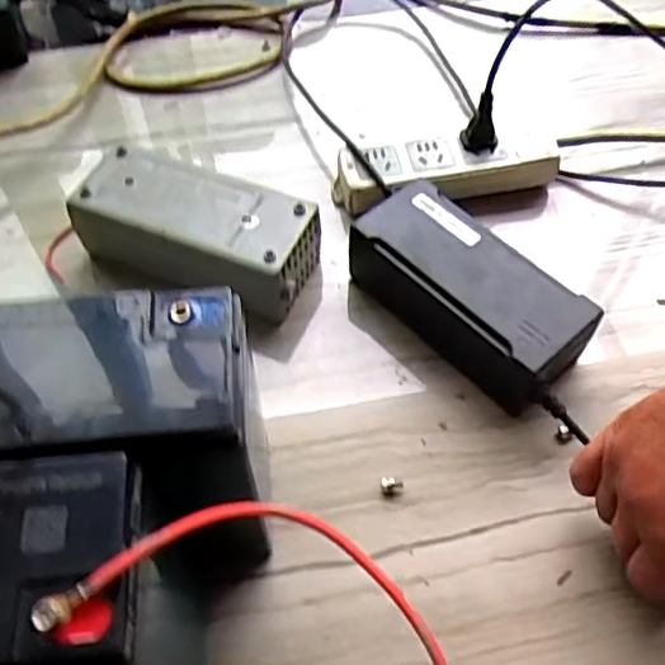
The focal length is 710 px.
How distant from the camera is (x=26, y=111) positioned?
690 millimetres

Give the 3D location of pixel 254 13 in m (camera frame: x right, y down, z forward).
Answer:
(-0.078, -0.317, 0.707)

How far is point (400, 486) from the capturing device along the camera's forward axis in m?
0.443

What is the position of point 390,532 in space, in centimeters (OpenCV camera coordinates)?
(3.5, 12.1, 43.1)

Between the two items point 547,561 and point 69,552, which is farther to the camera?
point 547,561

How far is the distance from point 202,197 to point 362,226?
11.9 cm

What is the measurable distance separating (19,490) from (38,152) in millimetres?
422

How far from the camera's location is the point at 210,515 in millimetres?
267

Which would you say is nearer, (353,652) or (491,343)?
(353,652)

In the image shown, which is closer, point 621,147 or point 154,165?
point 154,165

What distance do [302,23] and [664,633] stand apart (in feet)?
2.048

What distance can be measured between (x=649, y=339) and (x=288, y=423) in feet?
0.852

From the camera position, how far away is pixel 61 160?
611mm

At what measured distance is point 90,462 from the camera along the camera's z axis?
0.276 metres

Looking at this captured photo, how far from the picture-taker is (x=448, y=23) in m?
0.707

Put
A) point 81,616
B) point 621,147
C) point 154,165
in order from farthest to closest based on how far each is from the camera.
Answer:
point 621,147, point 154,165, point 81,616

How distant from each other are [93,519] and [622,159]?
1.699 feet

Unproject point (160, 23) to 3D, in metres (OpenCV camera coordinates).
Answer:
(-0.173, -0.311, 0.717)

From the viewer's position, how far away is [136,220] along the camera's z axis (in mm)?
499

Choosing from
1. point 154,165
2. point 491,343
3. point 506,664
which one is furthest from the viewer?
point 154,165

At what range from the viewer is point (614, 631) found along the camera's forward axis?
1.312 feet

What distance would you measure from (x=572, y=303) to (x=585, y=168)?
0.208 m

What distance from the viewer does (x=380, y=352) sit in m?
0.499
